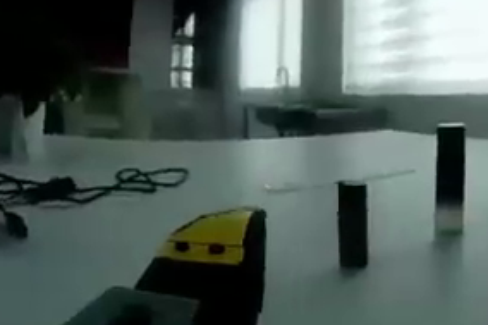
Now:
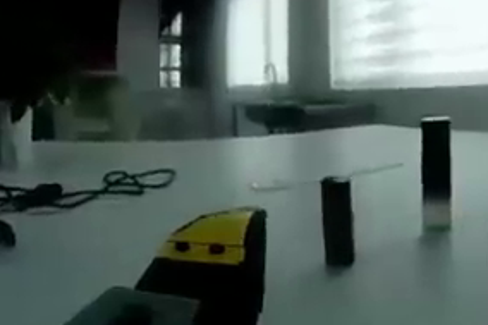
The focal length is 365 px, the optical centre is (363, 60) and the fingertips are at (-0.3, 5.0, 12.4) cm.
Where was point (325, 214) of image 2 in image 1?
[341, 217]
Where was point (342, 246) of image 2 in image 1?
[357, 249]
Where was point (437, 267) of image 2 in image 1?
[448, 271]
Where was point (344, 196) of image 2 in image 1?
[360, 200]
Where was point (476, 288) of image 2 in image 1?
[486, 291]
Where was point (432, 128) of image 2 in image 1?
[447, 134]
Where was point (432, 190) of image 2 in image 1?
[445, 195]
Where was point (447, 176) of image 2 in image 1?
[460, 181]
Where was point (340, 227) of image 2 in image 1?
[356, 231]
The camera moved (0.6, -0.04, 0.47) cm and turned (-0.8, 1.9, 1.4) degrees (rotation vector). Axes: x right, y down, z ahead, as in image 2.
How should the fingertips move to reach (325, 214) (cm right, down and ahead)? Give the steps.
Same point in image 1: (341, 217)
Lens distortion: too large to triangulate
Depth by eye ≈ 29.4 cm
Right of the camera ≈ -3.2 cm
Down from the camera ≈ 13.3 cm
Offset = (right, down, depth) − fingertips = (-3.2, 13.3, 29.4) − (-0.3, 5.0, 12.4) = (-2.9, 8.3, 17.0) cm
Would the fingertips close on that exact spot? no
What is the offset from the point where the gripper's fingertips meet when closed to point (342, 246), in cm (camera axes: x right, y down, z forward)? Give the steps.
Same point in image 1: (357, 249)
Lens distortion: too large to triangulate
Depth by eye ≈ 29.0 cm
Right of the camera ≈ -1.8 cm
Down from the camera ≈ 16.3 cm
Offset = (right, down, depth) − fingertips = (-1.8, 16.3, 29.0) − (-0.3, 5.0, 12.4) = (-1.5, 11.3, 16.6) cm
Would the fingertips close on that exact spot? no
